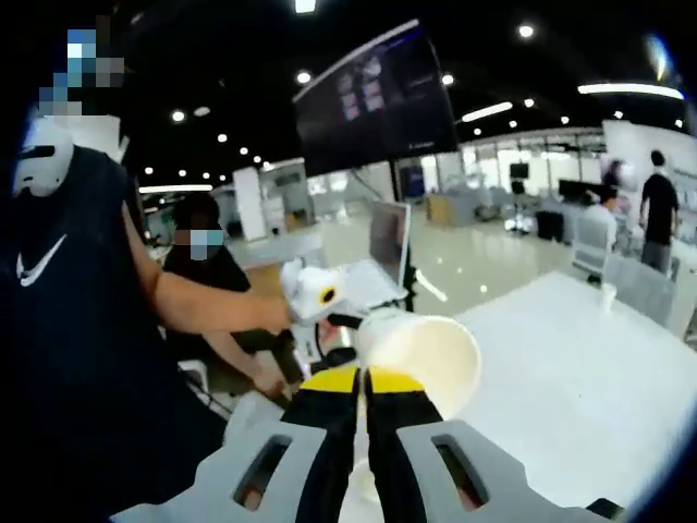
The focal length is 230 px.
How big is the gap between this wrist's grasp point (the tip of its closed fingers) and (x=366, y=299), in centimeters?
52.3

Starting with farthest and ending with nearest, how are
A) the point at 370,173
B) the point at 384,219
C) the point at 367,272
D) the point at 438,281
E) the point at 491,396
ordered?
the point at 370,173 → the point at 438,281 → the point at 367,272 → the point at 384,219 → the point at 491,396

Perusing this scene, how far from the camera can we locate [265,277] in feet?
6.118

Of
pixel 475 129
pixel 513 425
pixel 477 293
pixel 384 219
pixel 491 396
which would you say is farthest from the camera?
pixel 475 129

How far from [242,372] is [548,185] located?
603.0cm

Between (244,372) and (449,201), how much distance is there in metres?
5.047

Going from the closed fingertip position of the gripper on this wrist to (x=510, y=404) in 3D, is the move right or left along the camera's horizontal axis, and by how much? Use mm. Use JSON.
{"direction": "right", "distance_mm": 322}

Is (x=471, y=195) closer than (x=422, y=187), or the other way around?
(x=471, y=195)

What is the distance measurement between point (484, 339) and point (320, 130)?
2.726 feet

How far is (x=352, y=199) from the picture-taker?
5.985 metres

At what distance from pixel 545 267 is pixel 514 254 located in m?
0.683

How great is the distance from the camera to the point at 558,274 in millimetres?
822

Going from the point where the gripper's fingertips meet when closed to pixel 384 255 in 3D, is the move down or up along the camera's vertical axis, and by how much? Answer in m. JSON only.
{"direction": "up", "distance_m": 0.087}

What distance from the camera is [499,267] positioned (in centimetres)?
297.0

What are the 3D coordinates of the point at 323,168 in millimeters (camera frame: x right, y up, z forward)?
(-121, 331, 732)

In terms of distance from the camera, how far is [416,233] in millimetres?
5237

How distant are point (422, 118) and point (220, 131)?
165.00 inches

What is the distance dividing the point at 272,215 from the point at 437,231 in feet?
14.636

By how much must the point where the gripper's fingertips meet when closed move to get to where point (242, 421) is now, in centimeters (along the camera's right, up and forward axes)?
(-21.3, -21.3, 16.6)

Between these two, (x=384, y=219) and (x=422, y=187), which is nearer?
(x=384, y=219)

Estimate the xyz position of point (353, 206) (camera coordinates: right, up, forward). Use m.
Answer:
(-0.164, 1.585, 6.058)

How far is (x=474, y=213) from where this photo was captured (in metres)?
4.903

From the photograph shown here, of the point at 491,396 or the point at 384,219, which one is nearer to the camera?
the point at 491,396

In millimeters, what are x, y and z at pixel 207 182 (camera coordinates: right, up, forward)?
(-4260, 2330, 5146)

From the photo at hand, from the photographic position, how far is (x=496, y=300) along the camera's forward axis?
76.5cm

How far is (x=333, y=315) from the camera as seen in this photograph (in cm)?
33.2

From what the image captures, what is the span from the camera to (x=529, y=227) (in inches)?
149.73
